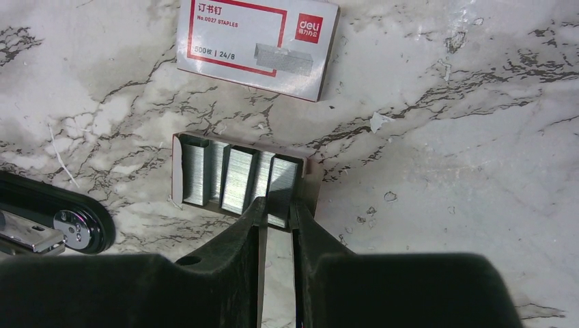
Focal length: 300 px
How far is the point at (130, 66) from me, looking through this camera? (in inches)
Roughly 6.1 inches from the viewpoint.
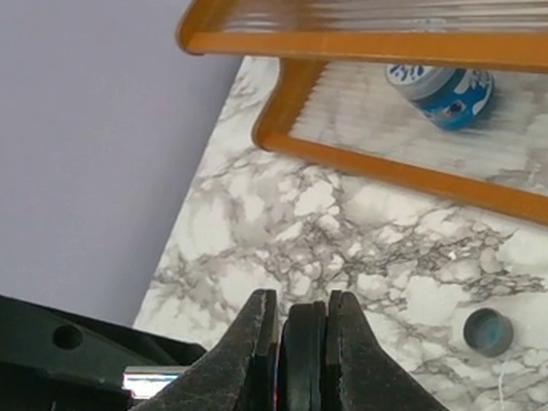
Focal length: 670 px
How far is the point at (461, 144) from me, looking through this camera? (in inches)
Roughly 22.5 inches from the viewpoint.
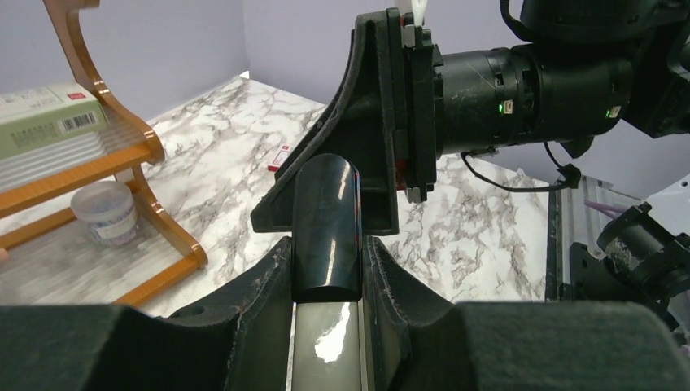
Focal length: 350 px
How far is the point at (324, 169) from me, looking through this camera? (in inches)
Roughly 5.9 inches from the viewpoint.
